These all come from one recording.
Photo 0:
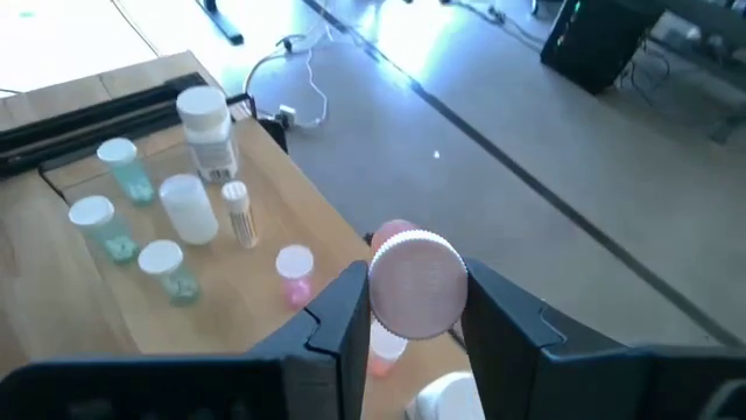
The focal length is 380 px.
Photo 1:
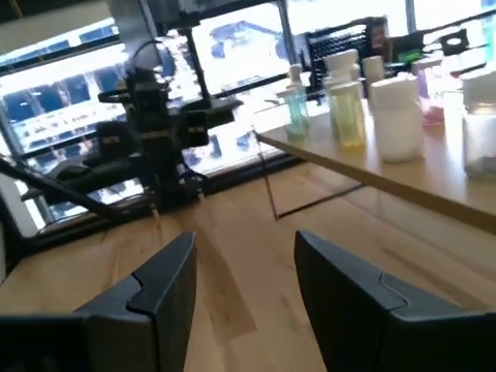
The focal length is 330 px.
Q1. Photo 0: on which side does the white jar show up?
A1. left

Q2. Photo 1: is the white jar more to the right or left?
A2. right

